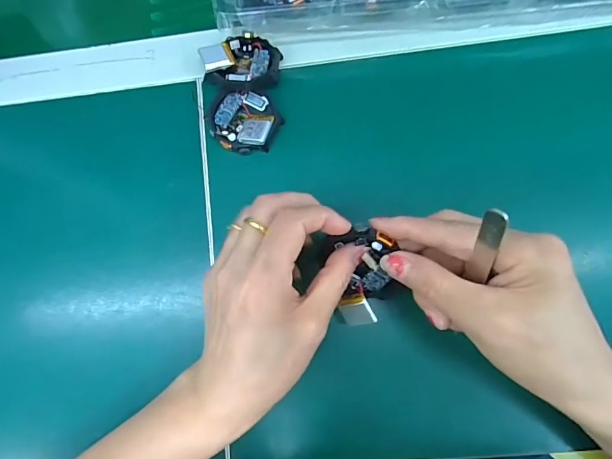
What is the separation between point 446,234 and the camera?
0.205m

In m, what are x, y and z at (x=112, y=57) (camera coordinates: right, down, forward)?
(-0.155, -0.137, 0.292)

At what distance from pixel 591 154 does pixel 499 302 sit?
0.191 m

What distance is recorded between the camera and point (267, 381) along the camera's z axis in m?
0.195

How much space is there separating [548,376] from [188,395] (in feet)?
0.579

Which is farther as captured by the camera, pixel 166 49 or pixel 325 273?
pixel 166 49

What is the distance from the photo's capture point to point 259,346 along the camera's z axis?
0.185m

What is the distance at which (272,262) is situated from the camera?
0.184 metres

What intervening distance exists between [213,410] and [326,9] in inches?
10.95

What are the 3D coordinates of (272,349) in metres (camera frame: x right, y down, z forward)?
(-0.018, 0.058, 0.188)

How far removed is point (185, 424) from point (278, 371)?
0.199ft

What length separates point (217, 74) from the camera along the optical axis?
273 mm

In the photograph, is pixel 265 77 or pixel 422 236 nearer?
pixel 422 236

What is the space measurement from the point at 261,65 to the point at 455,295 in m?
0.201

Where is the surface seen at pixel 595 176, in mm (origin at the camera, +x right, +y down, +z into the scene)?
(208, -39, 310)

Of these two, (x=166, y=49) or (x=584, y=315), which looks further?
(x=166, y=49)

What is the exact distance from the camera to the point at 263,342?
0.605 feet

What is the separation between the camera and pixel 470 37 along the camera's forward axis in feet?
0.989

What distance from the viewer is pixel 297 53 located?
0.982 feet

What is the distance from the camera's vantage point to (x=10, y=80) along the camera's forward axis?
28.5 cm

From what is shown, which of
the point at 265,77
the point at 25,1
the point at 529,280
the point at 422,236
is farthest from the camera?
the point at 25,1

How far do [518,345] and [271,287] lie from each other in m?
0.115

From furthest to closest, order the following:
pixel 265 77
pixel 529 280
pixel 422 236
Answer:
pixel 265 77 > pixel 422 236 > pixel 529 280
